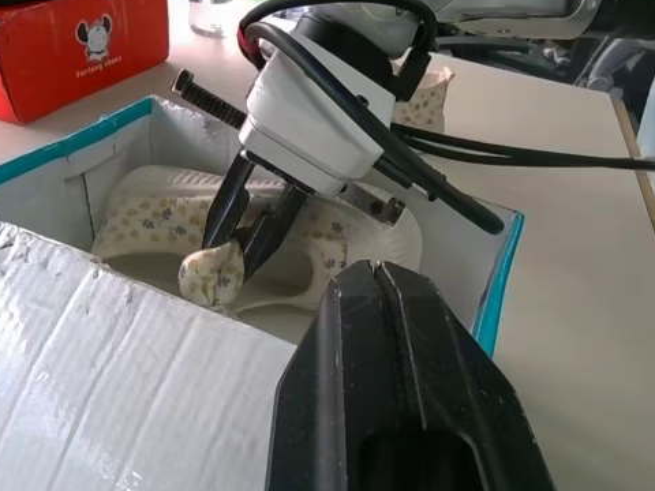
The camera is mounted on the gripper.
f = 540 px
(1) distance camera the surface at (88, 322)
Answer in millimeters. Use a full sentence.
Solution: In camera coordinates, the surface at (88, 322) has a depth of 160mm.
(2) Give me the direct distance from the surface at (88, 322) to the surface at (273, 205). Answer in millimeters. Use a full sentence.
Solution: The surface at (273, 205) lies at a distance from the surface at (88, 322) of about 112mm.
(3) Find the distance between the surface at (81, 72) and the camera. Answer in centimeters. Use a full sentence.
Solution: The estimated depth of the surface at (81, 72) from the camera is 47.6cm.
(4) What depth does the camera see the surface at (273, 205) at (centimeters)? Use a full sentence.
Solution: Relative to the camera, the surface at (273, 205) sits at a depth of 25.3cm.
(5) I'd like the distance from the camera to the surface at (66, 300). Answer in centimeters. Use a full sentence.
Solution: The depth of the surface at (66, 300) is 16.5cm.
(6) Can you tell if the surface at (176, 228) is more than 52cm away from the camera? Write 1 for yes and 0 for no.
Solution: 0
